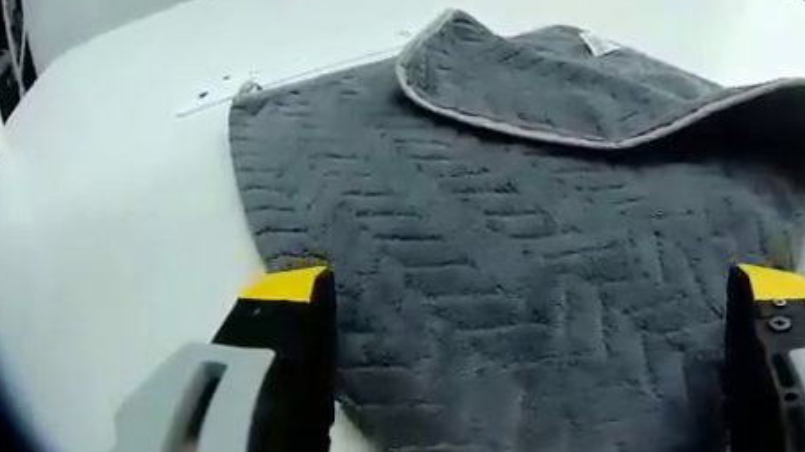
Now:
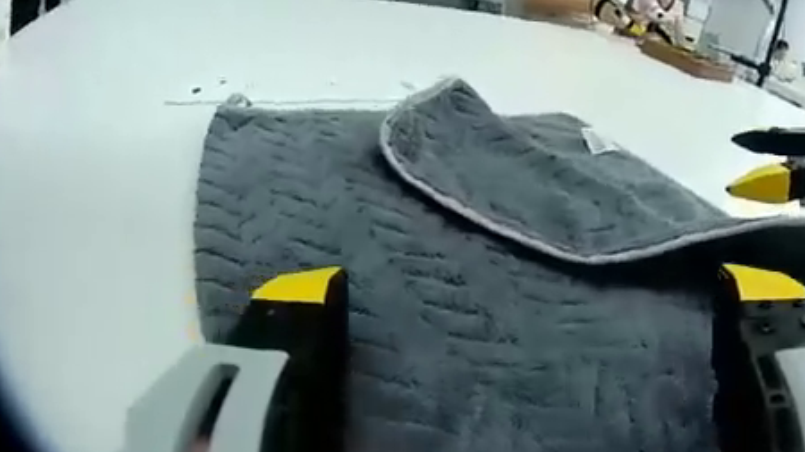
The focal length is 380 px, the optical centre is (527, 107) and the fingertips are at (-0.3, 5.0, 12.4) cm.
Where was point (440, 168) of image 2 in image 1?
[463, 94]
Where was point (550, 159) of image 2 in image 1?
[560, 66]
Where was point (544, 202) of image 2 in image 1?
[567, 103]
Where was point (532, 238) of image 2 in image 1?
[564, 136]
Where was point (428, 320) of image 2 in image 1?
[494, 229]
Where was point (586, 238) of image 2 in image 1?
[613, 127]
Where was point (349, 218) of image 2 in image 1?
[392, 160]
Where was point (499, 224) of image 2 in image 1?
[532, 130]
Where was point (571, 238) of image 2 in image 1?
[600, 129]
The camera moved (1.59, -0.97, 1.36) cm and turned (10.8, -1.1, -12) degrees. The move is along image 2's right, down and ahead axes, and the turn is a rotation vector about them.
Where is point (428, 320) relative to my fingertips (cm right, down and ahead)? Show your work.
In image 1: (494, 229)
Lens distortion: too large to triangulate
Depth by eye ≈ 14.1 cm
Right of the camera ≈ -4.3 cm
Down from the camera ≈ 9.2 cm
From the fingertips = (right, down, depth) - fingertips = (-4.3, 9.2, 14.1) - (-0.3, 5.0, 12.4) = (-4.0, 4.2, 1.7) cm
Would closing now pinch that exact spot? no
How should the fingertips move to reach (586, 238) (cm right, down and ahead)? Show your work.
In image 1: (613, 127)
Lens distortion: too large to triangulate
Depth by eye ≈ 21.5 cm
Right of the camera ≈ 3.5 cm
Down from the camera ≈ 7.8 cm
From the fingertips = (right, down, depth) - fingertips = (3.5, 7.8, 21.5) - (-0.3, 5.0, 12.4) = (3.8, 2.8, 9.1) cm
Would closing now pinch that exact spot? no
